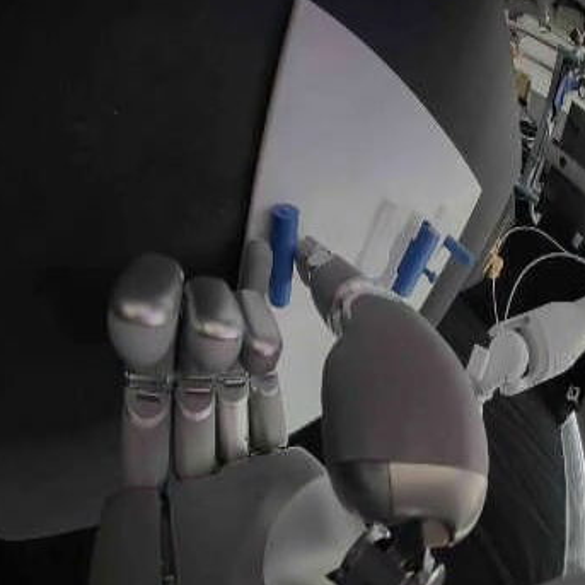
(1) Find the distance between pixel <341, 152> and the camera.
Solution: 0.127 metres
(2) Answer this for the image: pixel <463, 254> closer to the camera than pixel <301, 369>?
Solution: Nope
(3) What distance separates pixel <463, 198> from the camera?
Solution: 0.260 metres
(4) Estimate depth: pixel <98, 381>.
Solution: 0.110 metres
